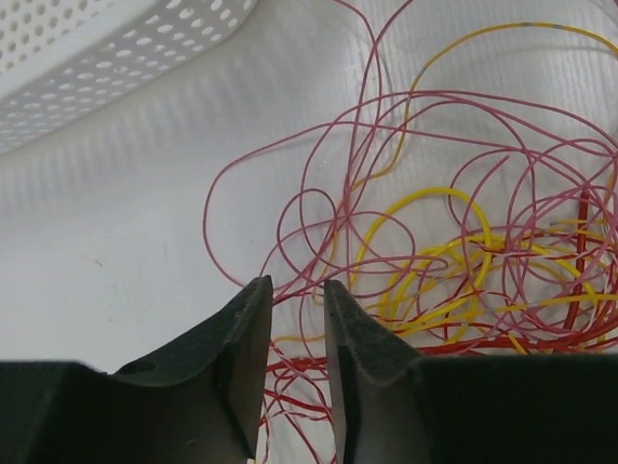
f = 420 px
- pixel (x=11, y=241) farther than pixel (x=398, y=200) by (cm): 8
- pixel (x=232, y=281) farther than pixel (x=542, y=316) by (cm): 5
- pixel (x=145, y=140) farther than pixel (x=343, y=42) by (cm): 4
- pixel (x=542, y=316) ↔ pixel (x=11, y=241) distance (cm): 32
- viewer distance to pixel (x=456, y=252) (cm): 20
